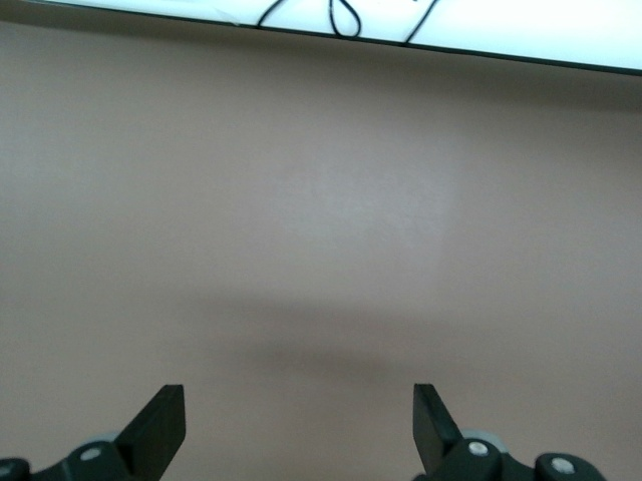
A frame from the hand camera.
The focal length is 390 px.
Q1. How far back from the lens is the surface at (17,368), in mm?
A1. 584 millimetres

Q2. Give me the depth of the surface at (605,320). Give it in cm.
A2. 53.8 centimetres

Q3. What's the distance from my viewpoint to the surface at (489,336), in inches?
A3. 21.5 inches

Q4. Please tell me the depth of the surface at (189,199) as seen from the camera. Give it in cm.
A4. 57.4 centimetres

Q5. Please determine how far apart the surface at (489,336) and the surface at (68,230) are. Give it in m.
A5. 0.639 metres

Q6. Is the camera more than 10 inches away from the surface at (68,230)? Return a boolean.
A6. true

